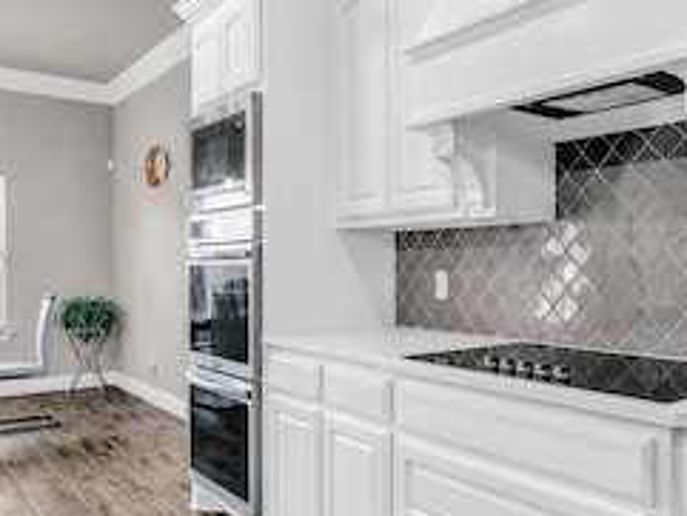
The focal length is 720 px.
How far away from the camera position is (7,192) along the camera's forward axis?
22.4ft

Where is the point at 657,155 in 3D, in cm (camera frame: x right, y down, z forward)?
(98, -32, 209)

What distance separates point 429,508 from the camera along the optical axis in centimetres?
203

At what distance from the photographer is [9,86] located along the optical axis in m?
6.85

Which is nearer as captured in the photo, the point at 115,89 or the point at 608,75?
the point at 608,75

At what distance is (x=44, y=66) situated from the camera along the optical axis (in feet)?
22.0

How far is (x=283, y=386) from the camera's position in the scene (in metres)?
2.86

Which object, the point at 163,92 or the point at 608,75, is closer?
the point at 608,75

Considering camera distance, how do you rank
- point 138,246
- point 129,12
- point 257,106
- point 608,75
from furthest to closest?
point 138,246 > point 129,12 > point 257,106 > point 608,75

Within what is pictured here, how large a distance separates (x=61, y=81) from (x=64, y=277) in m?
1.72

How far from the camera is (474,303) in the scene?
2848 mm

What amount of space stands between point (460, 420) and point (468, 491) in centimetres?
19

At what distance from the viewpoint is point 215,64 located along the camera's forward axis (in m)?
3.58

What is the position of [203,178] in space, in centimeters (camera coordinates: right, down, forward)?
(-59, -36, 357)

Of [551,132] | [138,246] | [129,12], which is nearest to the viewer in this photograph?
[551,132]

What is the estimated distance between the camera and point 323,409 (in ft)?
8.51

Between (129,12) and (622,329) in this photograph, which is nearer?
(622,329)

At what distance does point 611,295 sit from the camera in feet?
7.33

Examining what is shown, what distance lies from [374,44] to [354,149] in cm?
43

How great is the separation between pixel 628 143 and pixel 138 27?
4.17 m

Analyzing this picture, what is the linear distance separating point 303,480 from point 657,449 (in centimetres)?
159

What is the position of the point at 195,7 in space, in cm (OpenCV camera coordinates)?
(-65, -119, 372)

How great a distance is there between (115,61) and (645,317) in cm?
536
